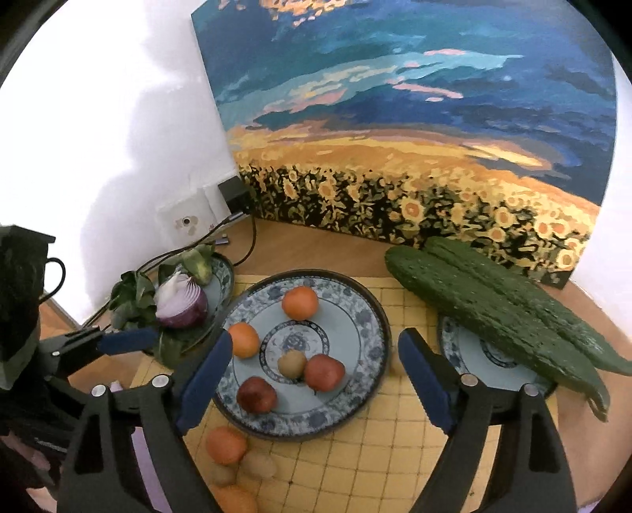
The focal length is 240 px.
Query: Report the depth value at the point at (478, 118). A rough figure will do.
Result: approximately 0.15 m
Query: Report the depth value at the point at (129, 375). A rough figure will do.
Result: approximately 0.23 m
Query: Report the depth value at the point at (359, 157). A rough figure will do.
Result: approximately 0.24 m
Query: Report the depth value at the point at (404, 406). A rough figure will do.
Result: approximately 0.16 m
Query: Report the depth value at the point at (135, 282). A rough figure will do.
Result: approximately 0.23 m
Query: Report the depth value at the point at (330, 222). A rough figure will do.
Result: approximately 0.34 m
